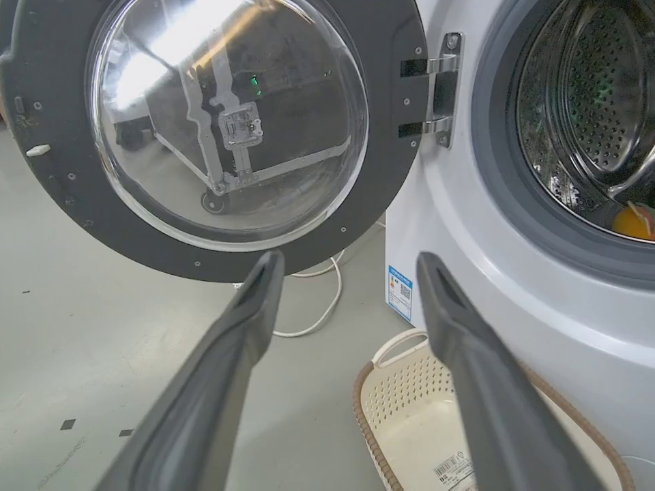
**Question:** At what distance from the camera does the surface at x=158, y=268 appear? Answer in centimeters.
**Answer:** 45.5 cm

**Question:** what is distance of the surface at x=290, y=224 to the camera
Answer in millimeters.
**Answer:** 376 mm

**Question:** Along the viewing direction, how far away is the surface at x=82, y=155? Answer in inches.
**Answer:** 14.3 in

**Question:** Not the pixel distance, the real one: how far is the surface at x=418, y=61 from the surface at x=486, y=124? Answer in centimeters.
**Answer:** 11.3 cm

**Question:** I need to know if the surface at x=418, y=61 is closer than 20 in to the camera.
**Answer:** yes

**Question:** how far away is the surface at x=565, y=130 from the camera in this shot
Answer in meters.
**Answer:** 0.647 m

